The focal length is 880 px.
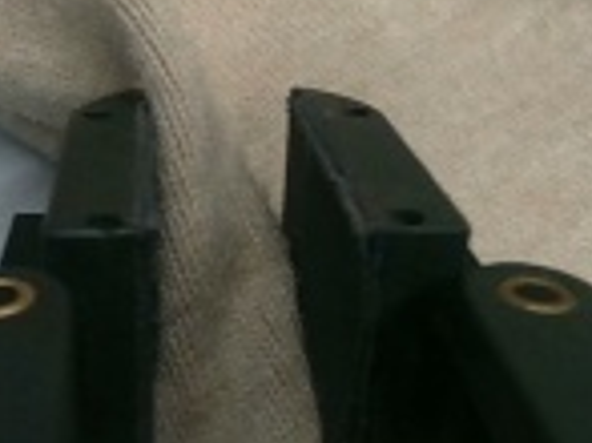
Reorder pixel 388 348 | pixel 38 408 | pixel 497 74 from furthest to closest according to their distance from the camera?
pixel 497 74
pixel 388 348
pixel 38 408

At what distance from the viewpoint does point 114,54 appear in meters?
0.094

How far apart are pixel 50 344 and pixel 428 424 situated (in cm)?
3.5

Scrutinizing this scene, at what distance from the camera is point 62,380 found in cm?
5.9

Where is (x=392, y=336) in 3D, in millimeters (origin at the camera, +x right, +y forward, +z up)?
(8, 77, -10)

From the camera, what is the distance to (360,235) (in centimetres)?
7.5

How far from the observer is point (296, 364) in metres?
0.089

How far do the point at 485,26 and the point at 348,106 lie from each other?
0.107 feet

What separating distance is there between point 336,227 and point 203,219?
0.015m

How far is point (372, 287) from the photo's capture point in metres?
0.075

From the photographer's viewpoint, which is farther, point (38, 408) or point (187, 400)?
point (187, 400)

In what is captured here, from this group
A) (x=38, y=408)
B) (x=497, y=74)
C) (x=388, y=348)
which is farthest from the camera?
(x=497, y=74)

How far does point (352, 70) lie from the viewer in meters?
0.112

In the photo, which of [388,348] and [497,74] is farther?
[497,74]

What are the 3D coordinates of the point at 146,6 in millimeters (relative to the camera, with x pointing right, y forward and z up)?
(-16, 93, 23)

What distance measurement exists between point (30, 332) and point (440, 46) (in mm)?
73

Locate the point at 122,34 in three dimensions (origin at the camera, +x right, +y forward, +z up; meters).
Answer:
(-0.019, 0.093, 0.020)

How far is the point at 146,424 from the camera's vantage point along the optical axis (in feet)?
0.241

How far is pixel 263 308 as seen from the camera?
0.091 meters

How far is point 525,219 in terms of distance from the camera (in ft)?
0.352

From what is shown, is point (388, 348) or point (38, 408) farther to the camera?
point (388, 348)

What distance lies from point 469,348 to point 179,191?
0.109 ft
